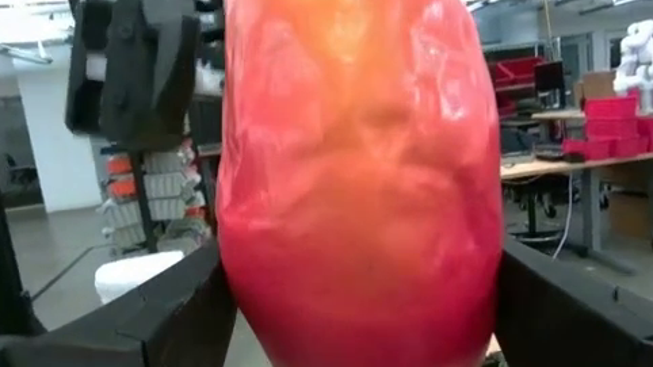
From this vantage point, how far off is the spot at pixel [167, 275]?
a. 0.21 m b. 0.13 m c. 0.05 m d. 0.08 m
Answer:
d.
How far is the spot at pixel [140, 276] from me, looking through this camera?
a. 2.09 m b. 0.99 m
Answer:
a.
For the log: distance between the spot at pixel [53, 172] and the spot at pixel [325, 144]?
a. 2.90 m b. 5.92 m
Answer:
b.
Do you think the spot at pixel [130, 256] or the spot at pixel [325, 144] is closer to the camera?
a. the spot at pixel [325, 144] b. the spot at pixel [130, 256]
Answer:
a.
Which is the closer of the two, the spot at pixel [168, 249] or the spot at pixel [53, 172]?
a. the spot at pixel [53, 172] b. the spot at pixel [168, 249]
Answer:
b.
How far into the scene is the spot at pixel [413, 356], counting from the camera?
a. 0.13 m b. 0.08 m c. 0.23 m d. 0.39 m
Answer:
b.
